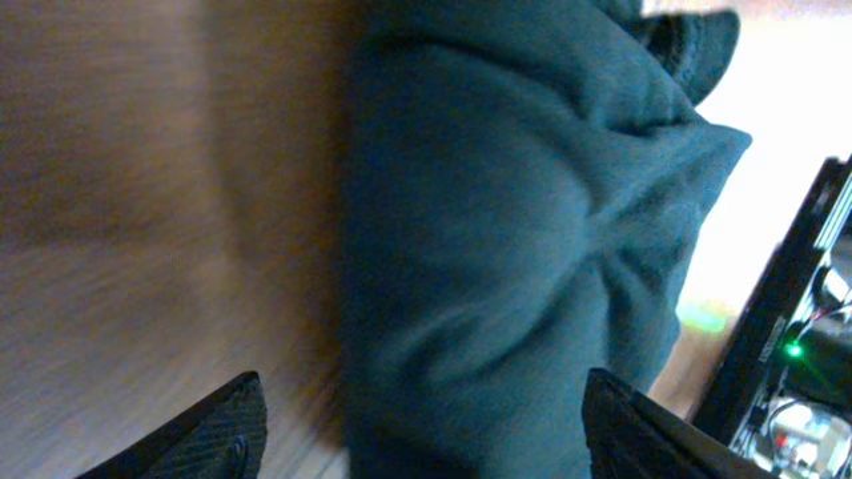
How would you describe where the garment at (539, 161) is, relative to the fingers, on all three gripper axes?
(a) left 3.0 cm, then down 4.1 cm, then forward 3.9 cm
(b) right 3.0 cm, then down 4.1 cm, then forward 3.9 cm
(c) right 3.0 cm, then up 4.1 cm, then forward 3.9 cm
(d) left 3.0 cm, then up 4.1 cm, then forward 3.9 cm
(c) right 3.0 cm, then up 4.1 cm, then forward 3.9 cm

